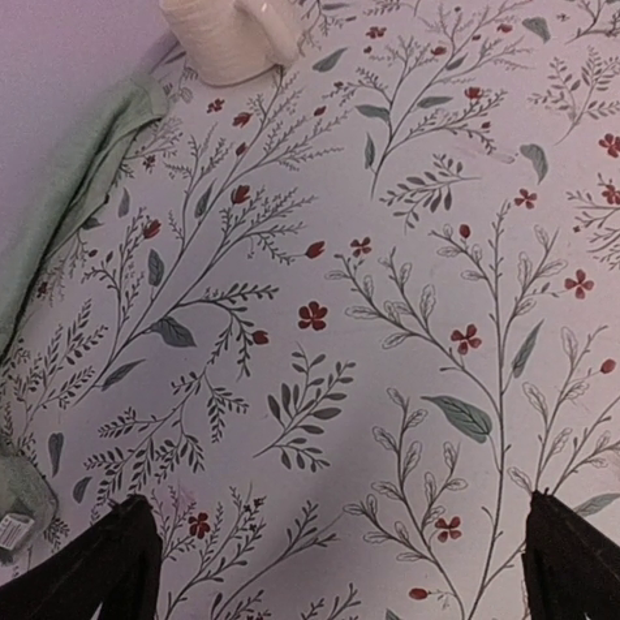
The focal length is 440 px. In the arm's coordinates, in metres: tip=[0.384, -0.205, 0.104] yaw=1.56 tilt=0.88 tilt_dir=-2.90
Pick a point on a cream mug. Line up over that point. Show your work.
Cream mug: at (220, 28)
Going straight down, the gripper lands at: (409, 502)
Gap right in the picture ~ -0.103 m
Gap up in the picture ~ 0.303 m
Picture right, in the arm's axes = (cos(yaw), sin(yaw)) = (cos(1.56), sin(1.56)) = (0.011, 1.000)
Picture up, in the arm's axes = (-sin(yaw), cos(yaw)) = (-1.000, 0.011)
Move = gap right * picture right + gap up * picture up = -0.103 * (0.011, 1.000) + 0.303 * (-1.000, 0.011) = (-0.304, -0.100) m
Goal = tip + move = (0.384, -0.205) + (-0.304, -0.100) = (0.080, -0.305) m
Distance to move = sqrt((-0.304)**2 + (-0.100)**2) = 0.320 m
Lined up before moving (within 0.02 m)? 0.320 >= 0.02, so no
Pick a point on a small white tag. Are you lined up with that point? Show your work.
Small white tag: at (9, 532)
Going straight down, the gripper lands at: (409, 502)
Gap right in the picture ~ -0.254 m
Gap up in the picture ~ -0.048 m
Picture right, in the arm's axes = (cos(yaw), sin(yaw)) = (cos(1.56), sin(1.56)) = (0.011, 1.000)
Picture up, in the arm's axes = (-sin(yaw), cos(yaw)) = (-1.000, 0.011)
Move = gap right * picture right + gap up * picture up = -0.254 * (0.011, 1.000) + (-0.048) * (-1.000, 0.011) = (0.045, -0.255) m
Goal = tip + move = (0.384, -0.205) + (0.045, -0.255) = (0.429, -0.460) m
Distance to move = sqrt(0.045**2 + (-0.255)**2) = 0.259 m
Lined up (within 0.02 m)? 0.259 >= 0.02, so no
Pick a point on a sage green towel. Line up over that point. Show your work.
Sage green towel: at (20, 295)
Going straight down, the gripper lands at: (409, 502)
Gap right in the picture ~ -0.297 m
Gap up in the picture ~ 0.133 m
Picture right, in the arm's axes = (cos(yaw), sin(yaw)) = (cos(1.56), sin(1.56)) = (0.011, 1.000)
Picture up, in the arm's axes = (-sin(yaw), cos(yaw)) = (-1.000, 0.011)
Move = gap right * picture right + gap up * picture up = -0.297 * (0.011, 1.000) + 0.133 * (-1.000, 0.011) = (-0.136, -0.296) m
Goal = tip + move = (0.384, -0.205) + (-0.136, -0.296) = (0.248, -0.501) m
Distance to move = sqrt((-0.136)**2 + (-0.296)**2) = 0.326 m
Lined up before moving (within 0.02 m)? 0.326 >= 0.02, so no
